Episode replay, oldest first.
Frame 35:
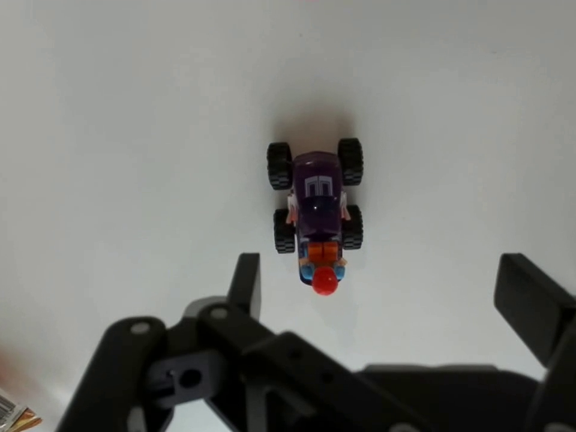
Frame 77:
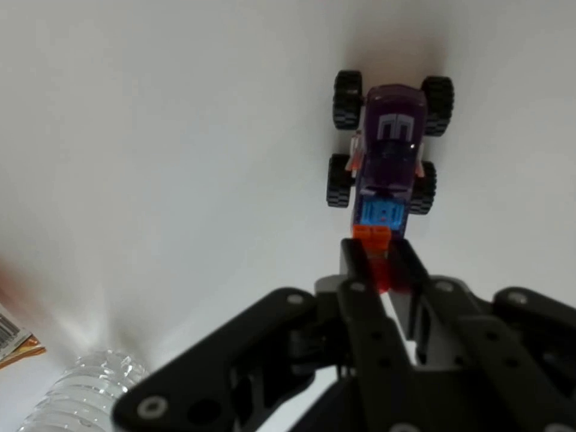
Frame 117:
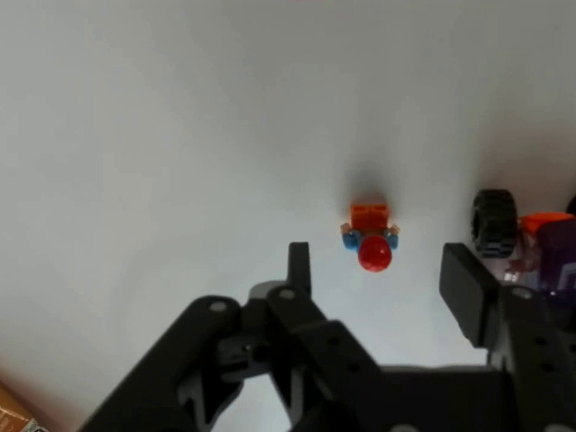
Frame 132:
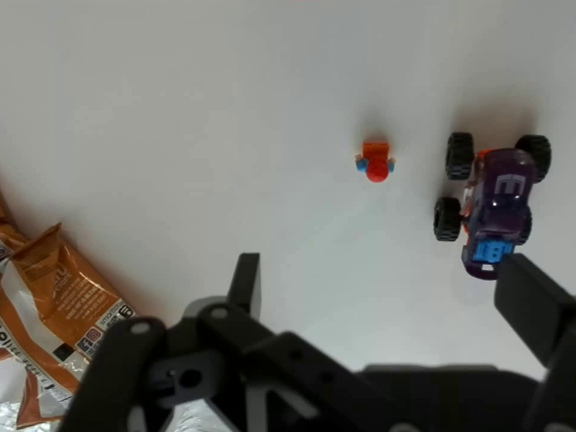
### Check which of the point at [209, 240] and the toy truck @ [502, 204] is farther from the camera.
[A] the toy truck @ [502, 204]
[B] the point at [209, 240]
B

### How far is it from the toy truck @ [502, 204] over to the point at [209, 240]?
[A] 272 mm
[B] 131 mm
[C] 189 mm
C

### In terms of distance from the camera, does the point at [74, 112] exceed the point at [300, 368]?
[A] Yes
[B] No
A

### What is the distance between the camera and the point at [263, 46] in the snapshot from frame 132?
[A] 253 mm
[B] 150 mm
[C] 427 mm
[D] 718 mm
A

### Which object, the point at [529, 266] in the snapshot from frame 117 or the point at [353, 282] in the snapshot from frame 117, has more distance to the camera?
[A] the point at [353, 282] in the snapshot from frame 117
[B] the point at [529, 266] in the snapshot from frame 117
A

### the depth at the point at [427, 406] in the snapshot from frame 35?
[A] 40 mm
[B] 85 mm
B

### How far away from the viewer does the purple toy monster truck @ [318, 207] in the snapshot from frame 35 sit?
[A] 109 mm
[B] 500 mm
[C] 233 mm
C

